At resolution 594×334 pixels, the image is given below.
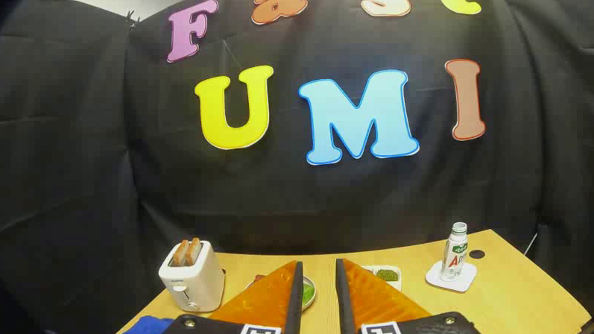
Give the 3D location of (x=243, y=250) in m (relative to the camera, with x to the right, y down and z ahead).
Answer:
(-0.230, 0.399, 0.950)

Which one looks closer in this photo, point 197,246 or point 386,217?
point 197,246

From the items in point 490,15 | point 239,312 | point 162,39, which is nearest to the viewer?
point 239,312

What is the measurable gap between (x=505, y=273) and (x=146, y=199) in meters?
1.473

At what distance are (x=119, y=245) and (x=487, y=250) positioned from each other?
5.027 feet

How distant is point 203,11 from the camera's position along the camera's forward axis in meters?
0.847

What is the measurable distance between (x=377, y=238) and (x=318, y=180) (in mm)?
334

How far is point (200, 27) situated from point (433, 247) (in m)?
1.421

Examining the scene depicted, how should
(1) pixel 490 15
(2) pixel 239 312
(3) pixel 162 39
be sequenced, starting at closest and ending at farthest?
(2) pixel 239 312, (1) pixel 490 15, (3) pixel 162 39

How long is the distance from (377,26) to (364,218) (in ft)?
2.726

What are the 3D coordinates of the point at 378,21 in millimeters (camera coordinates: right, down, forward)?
(293, -641, 737)

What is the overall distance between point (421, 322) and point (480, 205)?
0.977m

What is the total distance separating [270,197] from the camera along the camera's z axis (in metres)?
0.892

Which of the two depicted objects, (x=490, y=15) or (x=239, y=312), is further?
(x=490, y=15)

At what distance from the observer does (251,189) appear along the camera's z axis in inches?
35.50

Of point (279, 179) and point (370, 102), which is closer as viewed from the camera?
point (370, 102)

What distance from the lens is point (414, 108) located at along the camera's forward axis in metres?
0.757

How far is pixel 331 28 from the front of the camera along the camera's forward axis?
2.535 feet

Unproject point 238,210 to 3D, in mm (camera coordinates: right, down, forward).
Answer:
(-229, 194, 924)

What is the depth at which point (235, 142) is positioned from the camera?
885 millimetres

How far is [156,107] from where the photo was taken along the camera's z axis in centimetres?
94.4

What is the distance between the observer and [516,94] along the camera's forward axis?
0.656m

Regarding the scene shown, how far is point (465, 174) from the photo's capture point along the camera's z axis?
2.489ft
